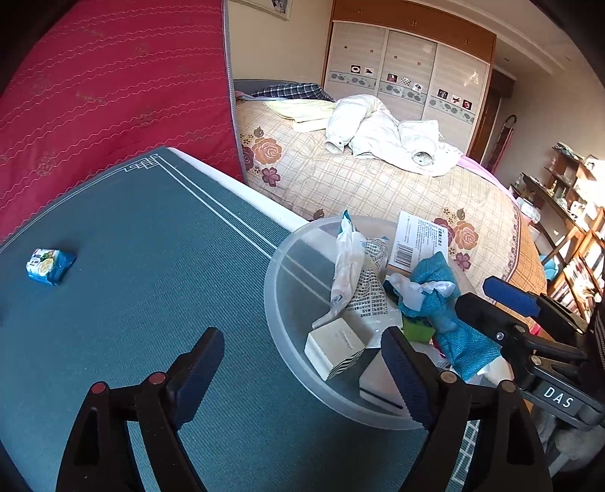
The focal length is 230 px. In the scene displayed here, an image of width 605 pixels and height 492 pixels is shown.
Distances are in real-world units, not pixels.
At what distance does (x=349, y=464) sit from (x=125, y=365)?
191 millimetres

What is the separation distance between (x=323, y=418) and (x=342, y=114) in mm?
1012

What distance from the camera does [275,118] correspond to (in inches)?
34.59

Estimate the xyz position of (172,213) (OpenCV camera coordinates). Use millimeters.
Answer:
(-176, -72, 271)

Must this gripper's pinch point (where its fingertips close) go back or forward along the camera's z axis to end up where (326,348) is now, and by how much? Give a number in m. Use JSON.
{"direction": "forward", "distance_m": 0.019}

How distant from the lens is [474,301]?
11.5 centimetres

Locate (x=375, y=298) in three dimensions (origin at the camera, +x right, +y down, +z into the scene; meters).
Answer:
(0.055, 0.024, 0.174)

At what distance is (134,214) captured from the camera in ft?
0.854

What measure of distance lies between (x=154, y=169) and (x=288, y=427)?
0.456 meters

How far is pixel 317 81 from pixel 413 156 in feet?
9.100

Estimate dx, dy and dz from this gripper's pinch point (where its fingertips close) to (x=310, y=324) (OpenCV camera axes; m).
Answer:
(0.006, 0.014, 0.067)

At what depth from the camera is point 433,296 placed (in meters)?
0.152

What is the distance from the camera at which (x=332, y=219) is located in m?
0.248

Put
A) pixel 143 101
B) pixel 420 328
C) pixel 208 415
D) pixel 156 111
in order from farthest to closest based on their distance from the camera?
pixel 156 111 > pixel 143 101 > pixel 420 328 > pixel 208 415

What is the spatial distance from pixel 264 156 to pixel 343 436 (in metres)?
0.933

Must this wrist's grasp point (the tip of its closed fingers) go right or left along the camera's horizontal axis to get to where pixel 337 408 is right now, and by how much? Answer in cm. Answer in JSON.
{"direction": "right", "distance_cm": 2.0}

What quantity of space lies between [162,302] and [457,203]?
40.45 inches

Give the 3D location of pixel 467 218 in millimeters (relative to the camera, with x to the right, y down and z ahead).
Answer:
(679, -205, 782)

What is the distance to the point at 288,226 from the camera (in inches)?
11.34

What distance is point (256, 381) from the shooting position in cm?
15.8

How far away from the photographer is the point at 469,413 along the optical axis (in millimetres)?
54

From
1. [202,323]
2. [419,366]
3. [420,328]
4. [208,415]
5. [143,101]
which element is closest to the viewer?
[419,366]

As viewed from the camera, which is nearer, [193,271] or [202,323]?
[202,323]

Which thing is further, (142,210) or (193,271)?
(142,210)

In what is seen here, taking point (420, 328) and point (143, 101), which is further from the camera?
point (143, 101)

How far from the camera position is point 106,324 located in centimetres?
15.7

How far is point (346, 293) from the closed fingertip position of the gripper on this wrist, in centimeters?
5.9
